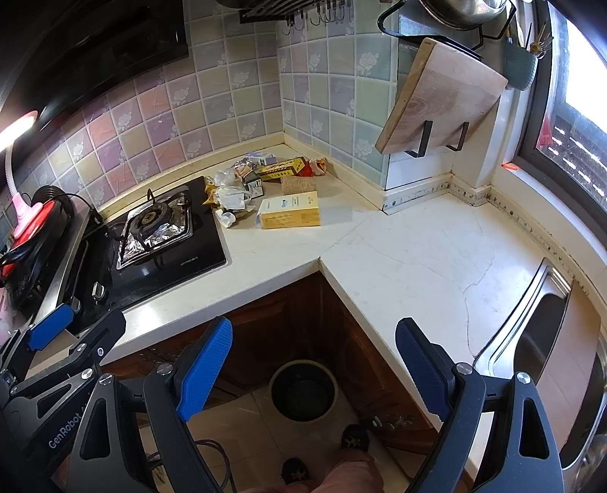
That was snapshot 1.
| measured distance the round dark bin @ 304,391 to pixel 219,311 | 705 millimetres |
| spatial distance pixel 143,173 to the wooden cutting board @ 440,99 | 883 millimetres |
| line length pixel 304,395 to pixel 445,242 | 831 millimetres |
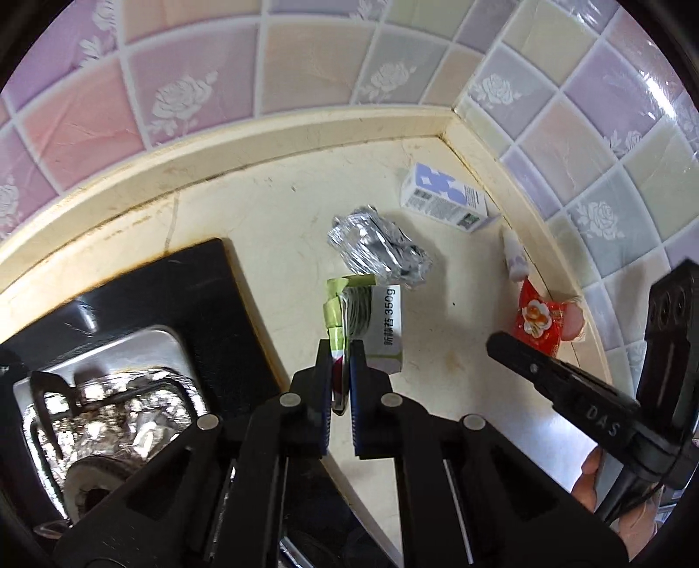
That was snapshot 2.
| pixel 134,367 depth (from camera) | 138 millimetres |
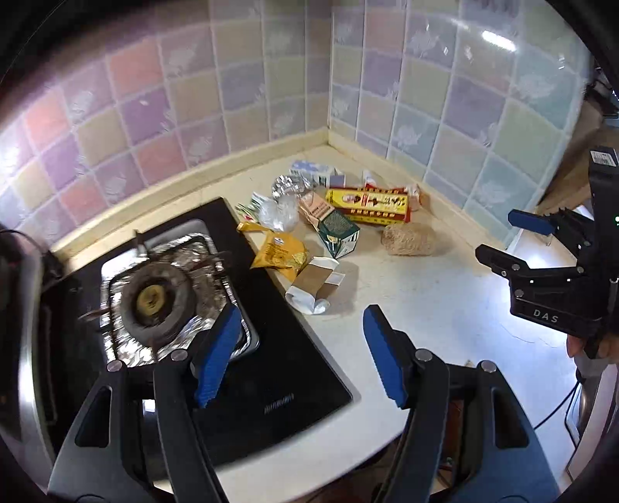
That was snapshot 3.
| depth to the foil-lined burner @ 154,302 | 271 millimetres |
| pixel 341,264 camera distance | 364 millimetres |
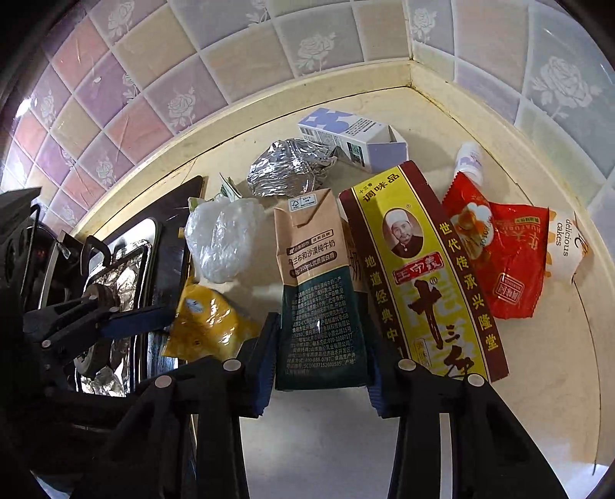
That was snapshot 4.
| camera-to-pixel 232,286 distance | 186 millimetres |
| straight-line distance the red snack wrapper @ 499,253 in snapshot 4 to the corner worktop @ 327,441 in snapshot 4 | 158 millimetres |
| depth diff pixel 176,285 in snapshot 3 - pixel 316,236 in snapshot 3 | -109 millimetres |
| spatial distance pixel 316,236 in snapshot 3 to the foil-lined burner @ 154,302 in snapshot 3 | 273 millimetres |
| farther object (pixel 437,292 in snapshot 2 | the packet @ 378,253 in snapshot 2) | Pixel 437,292 in snapshot 2 |
